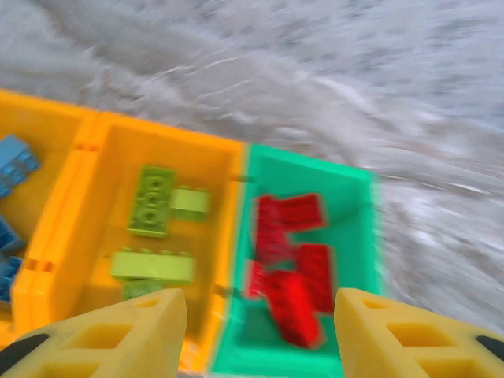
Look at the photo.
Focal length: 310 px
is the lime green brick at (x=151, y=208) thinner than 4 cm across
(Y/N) Y
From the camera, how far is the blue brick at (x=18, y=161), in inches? 10.3 in
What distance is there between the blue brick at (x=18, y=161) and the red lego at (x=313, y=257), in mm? 276 mm
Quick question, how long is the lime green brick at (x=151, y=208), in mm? 66 mm
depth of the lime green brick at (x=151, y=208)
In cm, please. 28.0 cm
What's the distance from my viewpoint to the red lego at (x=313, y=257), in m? 0.296 m
